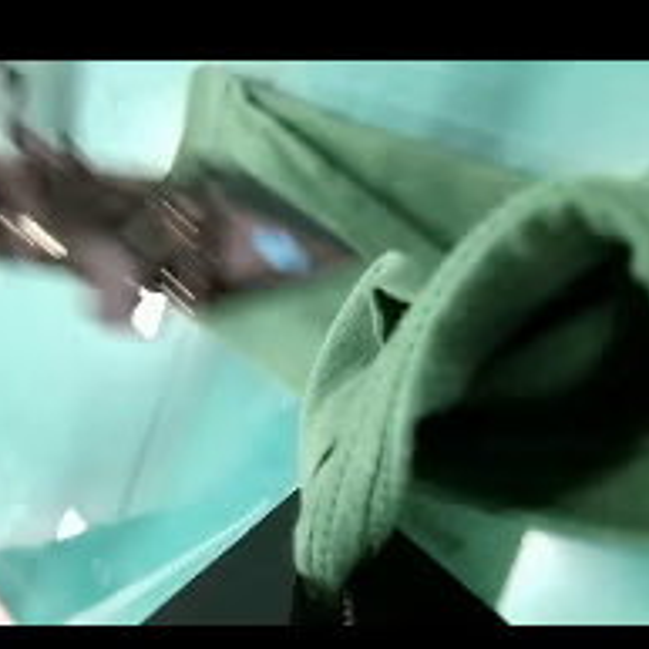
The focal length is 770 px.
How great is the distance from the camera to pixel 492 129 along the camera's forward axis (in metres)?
0.437

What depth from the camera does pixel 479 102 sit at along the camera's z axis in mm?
443

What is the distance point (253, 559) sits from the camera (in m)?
0.148

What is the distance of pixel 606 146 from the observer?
403 millimetres

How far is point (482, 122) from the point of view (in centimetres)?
44.1

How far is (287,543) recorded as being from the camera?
0.515 ft

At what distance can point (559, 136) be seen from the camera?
1.368ft

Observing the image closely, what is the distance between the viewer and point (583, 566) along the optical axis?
411 millimetres
